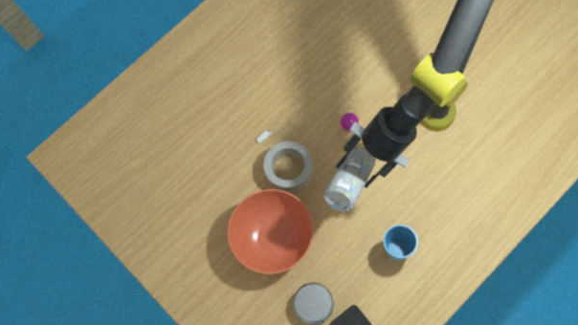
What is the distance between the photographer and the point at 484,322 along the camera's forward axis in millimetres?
2230

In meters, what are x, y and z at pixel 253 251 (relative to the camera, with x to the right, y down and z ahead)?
(-0.079, 0.196, 1.463)

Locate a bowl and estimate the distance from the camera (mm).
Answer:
(270,231), 1483 mm

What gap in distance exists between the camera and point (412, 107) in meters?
1.129

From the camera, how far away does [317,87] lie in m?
1.590

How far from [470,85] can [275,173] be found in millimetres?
502

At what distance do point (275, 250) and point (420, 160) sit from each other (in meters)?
0.387

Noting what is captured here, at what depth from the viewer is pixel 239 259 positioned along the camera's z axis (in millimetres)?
1399

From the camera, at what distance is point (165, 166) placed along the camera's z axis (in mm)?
1561

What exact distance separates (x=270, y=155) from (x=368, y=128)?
346mm

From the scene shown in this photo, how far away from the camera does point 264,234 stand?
1482 mm

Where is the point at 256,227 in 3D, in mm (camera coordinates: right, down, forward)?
(-71, 146, 1486)

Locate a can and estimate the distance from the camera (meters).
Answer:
(313, 303), 1.392 meters

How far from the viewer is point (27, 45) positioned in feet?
8.917

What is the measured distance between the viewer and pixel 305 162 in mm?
1480
